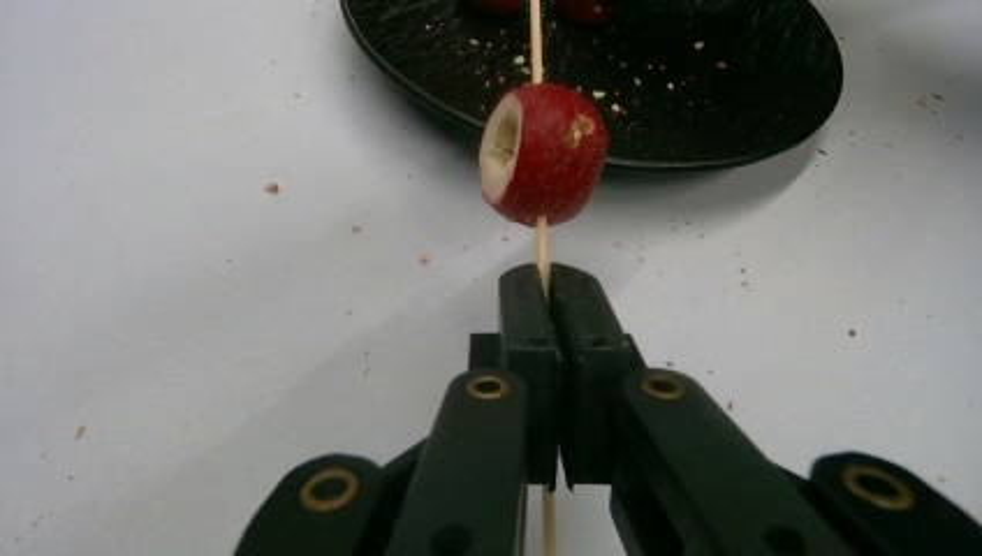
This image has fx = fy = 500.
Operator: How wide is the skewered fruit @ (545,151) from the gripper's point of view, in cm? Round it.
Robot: 2
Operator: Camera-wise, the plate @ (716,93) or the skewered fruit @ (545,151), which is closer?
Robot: skewered fruit
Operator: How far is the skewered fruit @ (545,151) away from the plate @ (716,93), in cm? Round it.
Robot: 15
